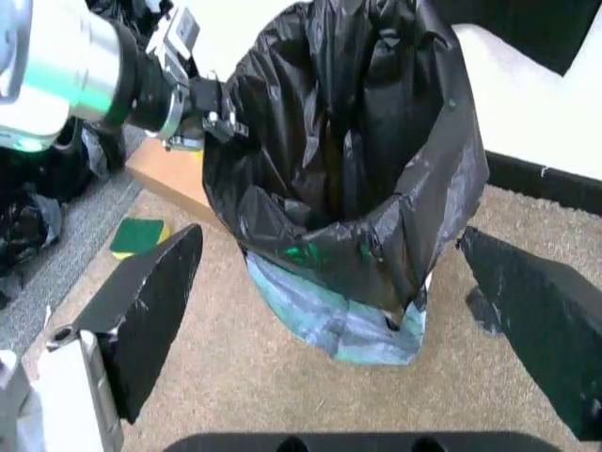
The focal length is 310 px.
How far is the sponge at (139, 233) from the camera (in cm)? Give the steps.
Actual size ≈ 11.9 cm
Opposite edges: (112, 242), (167, 225)
Apparent size = √((167 − 112)² + (242 − 225)²) = 58 px
Depth = focal length × actual size / apparent size = 310 × 11.9 / 58 = 63.6 cm
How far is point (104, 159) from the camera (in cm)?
70.7
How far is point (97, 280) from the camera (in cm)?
63.5
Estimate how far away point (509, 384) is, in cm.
40.1
